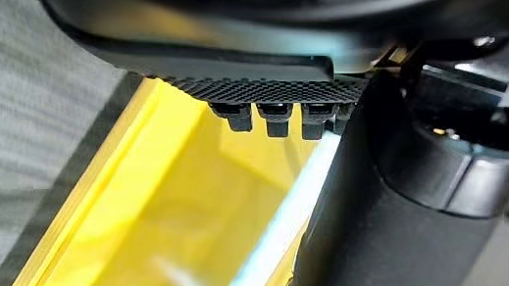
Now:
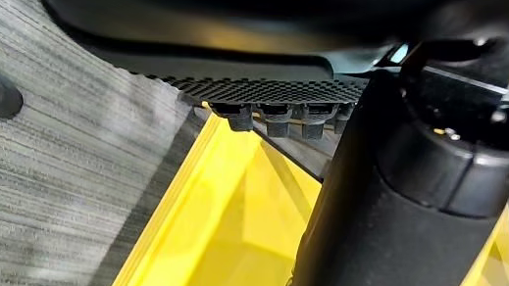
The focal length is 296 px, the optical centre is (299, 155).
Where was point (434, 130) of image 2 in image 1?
on the gripper
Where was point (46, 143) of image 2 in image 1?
[7, 7]
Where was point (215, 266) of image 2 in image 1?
[187, 158]
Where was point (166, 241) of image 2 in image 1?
[138, 124]
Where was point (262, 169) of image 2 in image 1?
hidden
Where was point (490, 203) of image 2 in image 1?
on the gripper
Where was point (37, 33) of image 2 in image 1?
out of view
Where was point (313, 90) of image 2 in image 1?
on the gripper
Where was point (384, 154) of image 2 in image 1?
on the gripper
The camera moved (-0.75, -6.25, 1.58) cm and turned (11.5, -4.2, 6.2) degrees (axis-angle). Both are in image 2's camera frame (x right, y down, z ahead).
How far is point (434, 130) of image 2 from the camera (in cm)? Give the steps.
Same point in image 1: it moves with the camera, so can't triangulate
Depth by eye: about 6.4 cm
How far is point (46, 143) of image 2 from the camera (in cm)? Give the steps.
Same point in image 1: (7, 7)
Lens distortion: too large to triangulate
Depth by eye: about 49.8 cm
